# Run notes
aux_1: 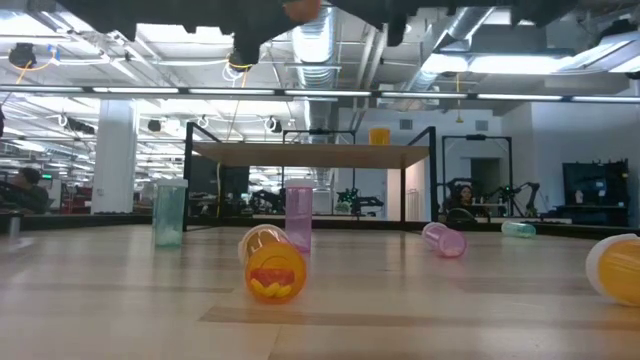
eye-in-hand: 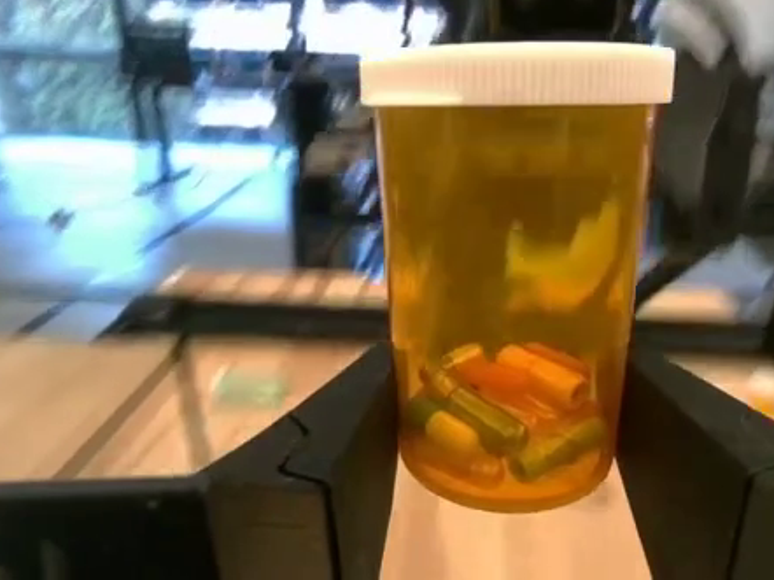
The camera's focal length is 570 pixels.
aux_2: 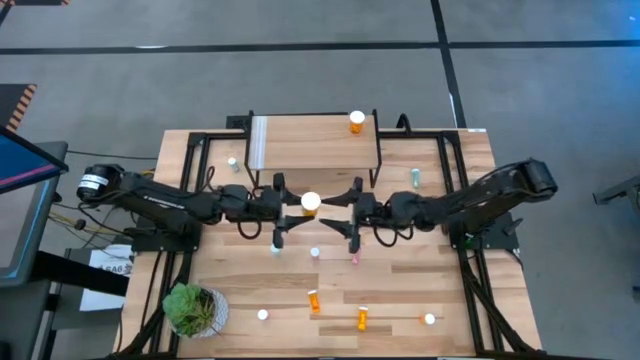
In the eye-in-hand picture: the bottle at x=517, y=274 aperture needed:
3.9 cm.
